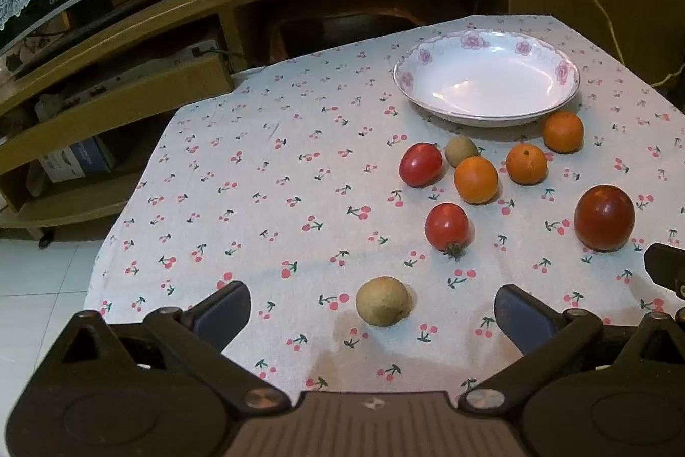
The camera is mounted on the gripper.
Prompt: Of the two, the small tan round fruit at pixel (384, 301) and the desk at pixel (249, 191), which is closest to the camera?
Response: The small tan round fruit.

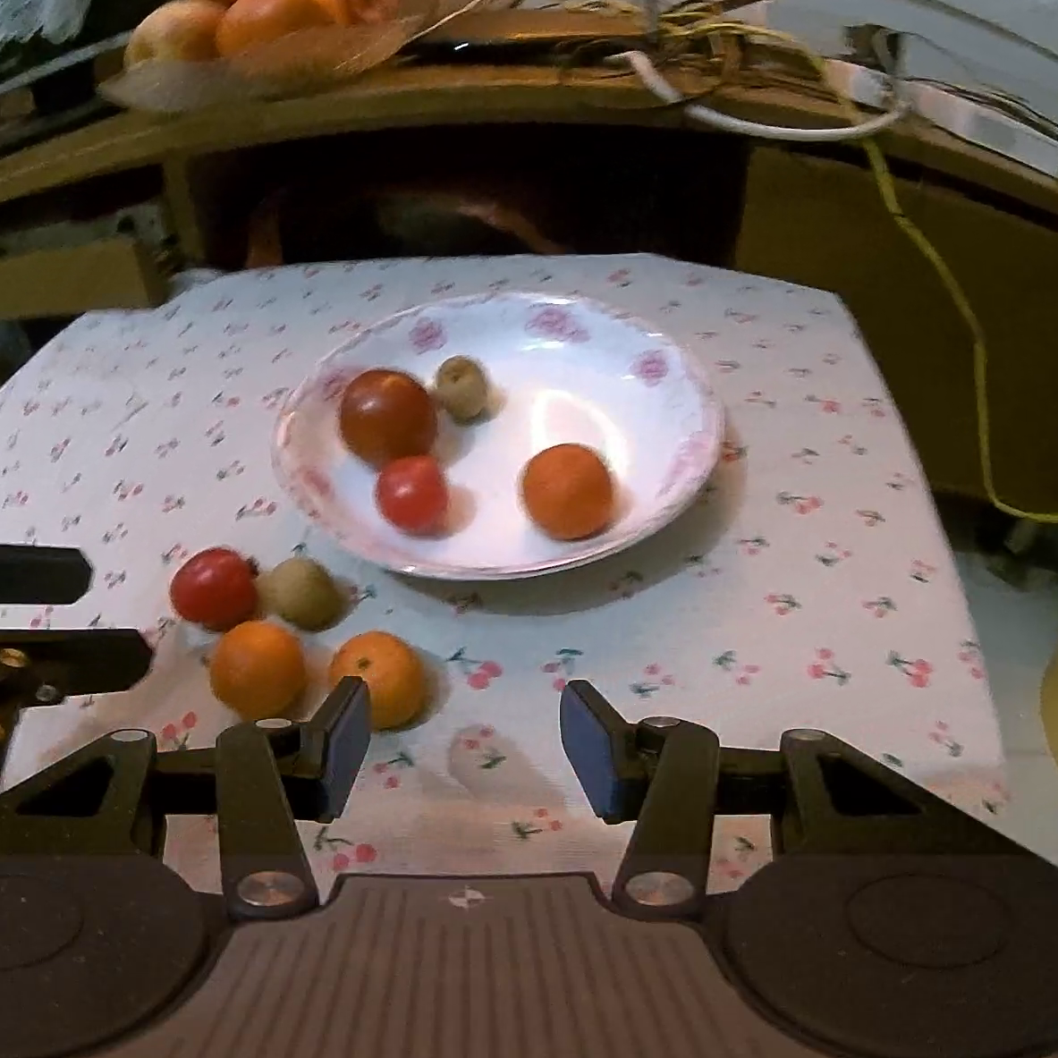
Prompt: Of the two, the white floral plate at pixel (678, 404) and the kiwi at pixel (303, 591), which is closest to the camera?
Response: The kiwi.

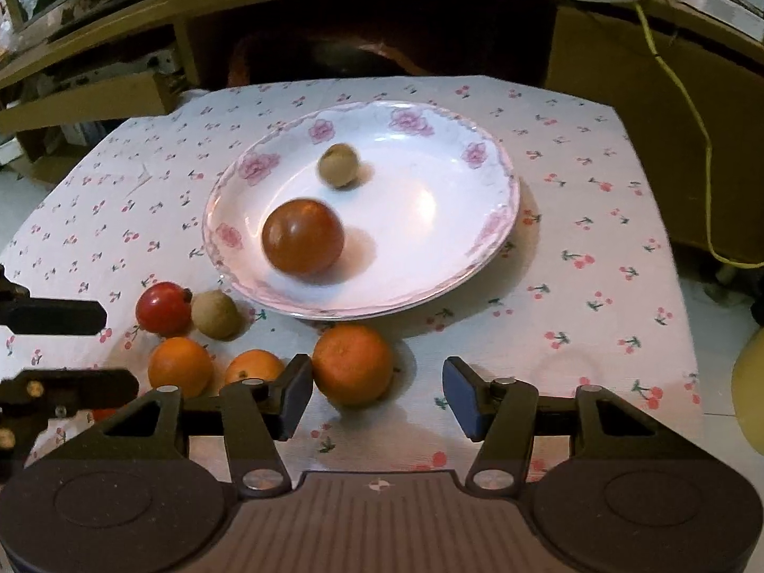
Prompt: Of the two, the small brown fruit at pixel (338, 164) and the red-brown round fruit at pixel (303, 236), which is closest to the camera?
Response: The red-brown round fruit.

